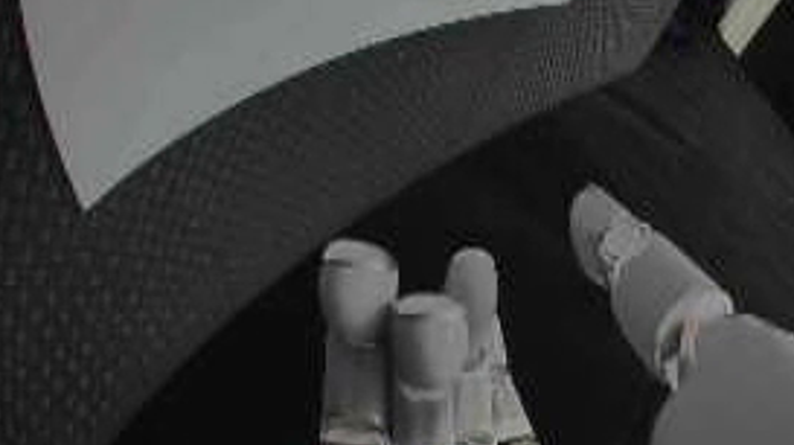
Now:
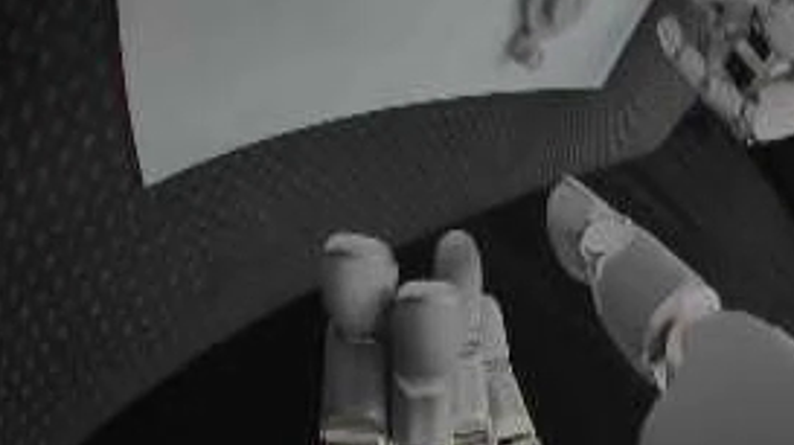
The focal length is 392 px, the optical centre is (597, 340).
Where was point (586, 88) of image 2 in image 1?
[550, 5]
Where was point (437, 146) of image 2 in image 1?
[396, 92]
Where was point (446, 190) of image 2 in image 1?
[414, 138]
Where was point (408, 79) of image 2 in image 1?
[350, 23]
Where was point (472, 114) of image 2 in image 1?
[429, 51]
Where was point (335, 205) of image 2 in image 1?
[294, 175]
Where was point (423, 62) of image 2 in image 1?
[363, 1]
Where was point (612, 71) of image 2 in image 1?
out of view
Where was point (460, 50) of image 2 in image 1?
out of view
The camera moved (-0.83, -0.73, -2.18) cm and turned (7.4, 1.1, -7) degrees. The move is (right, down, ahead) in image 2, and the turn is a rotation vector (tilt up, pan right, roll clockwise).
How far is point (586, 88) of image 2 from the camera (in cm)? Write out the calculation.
Same point in image 1: (550, 5)
Lens distortion: too large to triangulate
Depth ≈ 37.1 cm
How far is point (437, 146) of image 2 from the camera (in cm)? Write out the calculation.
Same point in image 1: (396, 92)
Lens distortion: too large to triangulate
Depth ≈ 26.9 cm
